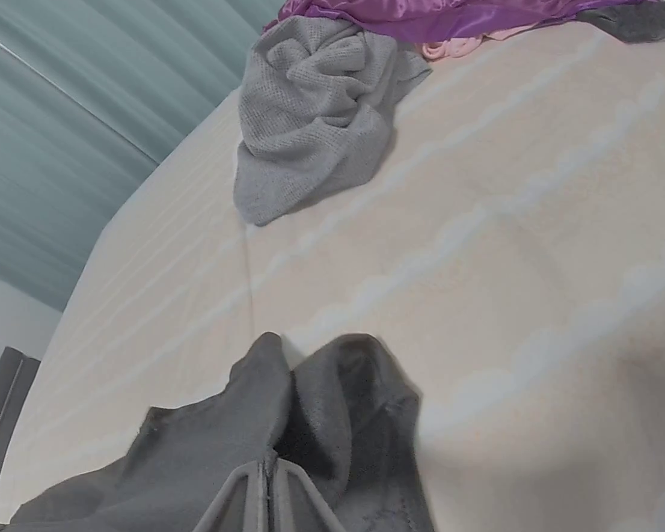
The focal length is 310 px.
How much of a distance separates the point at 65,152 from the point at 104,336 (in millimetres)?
1441

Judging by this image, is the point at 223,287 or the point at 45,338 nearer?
the point at 223,287

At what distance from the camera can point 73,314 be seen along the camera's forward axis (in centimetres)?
65.9

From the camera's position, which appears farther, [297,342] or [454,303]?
[297,342]

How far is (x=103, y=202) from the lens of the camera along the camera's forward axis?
1.438 m

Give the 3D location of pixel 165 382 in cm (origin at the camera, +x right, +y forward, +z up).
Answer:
(-14.7, 23.9, -10.3)

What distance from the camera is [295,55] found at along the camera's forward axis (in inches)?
9.43

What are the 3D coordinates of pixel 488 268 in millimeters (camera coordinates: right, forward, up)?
(77, 152, 0)

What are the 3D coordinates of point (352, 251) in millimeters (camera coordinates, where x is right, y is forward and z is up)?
(13, 210, 10)

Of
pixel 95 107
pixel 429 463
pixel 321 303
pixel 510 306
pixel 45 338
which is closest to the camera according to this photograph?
pixel 429 463

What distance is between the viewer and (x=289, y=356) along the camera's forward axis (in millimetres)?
184

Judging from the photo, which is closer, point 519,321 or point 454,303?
point 519,321

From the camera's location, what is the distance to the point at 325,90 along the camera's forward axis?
22.8 centimetres

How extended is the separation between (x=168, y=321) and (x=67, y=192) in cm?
169.7

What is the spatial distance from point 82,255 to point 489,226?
2.249m

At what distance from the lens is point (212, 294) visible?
0.276 m

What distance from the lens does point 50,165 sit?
1189 millimetres

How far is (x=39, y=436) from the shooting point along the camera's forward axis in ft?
1.197

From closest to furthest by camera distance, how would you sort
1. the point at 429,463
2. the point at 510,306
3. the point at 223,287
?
the point at 429,463 → the point at 510,306 → the point at 223,287

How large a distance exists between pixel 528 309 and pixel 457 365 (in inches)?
1.56

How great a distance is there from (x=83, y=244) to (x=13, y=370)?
107.9 cm

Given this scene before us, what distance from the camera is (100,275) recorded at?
65.9cm

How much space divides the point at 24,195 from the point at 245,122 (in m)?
1.941
